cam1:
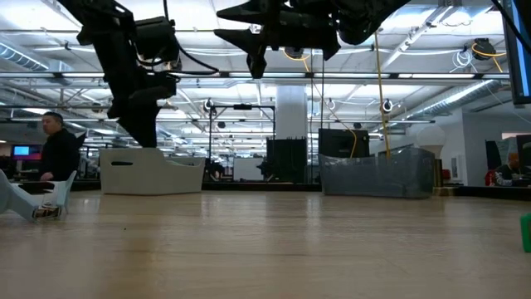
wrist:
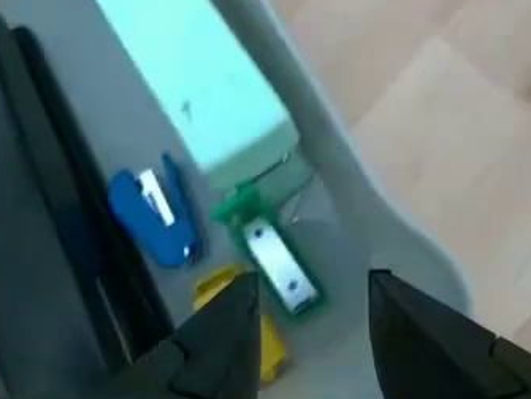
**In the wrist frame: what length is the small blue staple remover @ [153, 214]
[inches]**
1.4 in.

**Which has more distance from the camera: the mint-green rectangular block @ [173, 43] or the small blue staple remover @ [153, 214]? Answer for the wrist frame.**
The small blue staple remover.

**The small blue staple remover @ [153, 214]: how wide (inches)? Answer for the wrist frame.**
0.9 in.

